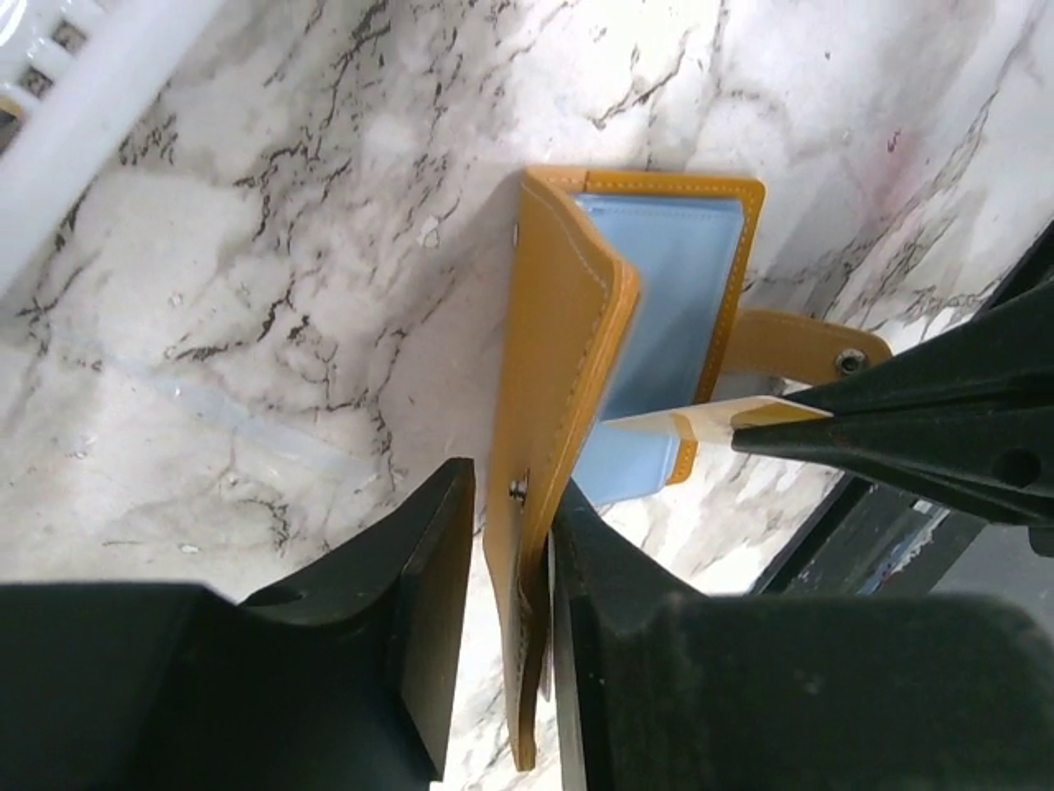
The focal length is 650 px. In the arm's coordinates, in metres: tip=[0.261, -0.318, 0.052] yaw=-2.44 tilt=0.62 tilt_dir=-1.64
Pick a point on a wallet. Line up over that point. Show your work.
Wallet: pixel (652, 304)
Going straight down, the gripper lands at: (450, 421)
Gap right in the image ≈ 0.056 m
Gap up in the image ≈ 0.029 m
Image right, in the arm's axes = (cos(yaw), sin(yaw)) = (cos(-2.44), sin(-2.44)) = (-0.764, -0.645)
Image up, in the arm's axes = (-sin(yaw), cos(yaw)) = (0.645, -0.764)
Move = gap right × image right + gap up × image up = 0.056 × (-0.764, -0.645) + 0.029 × (0.645, -0.764) = (-0.024, -0.058) m
Goal = tip + move = (0.261, -0.318) + (-0.024, -0.058) = (0.237, -0.376) m
Distance to move = √((-0.024)² + (-0.058)²) = 0.063 m
Lined up before the move (within 0.02 m)? 0.063 ≥ 0.02, so no
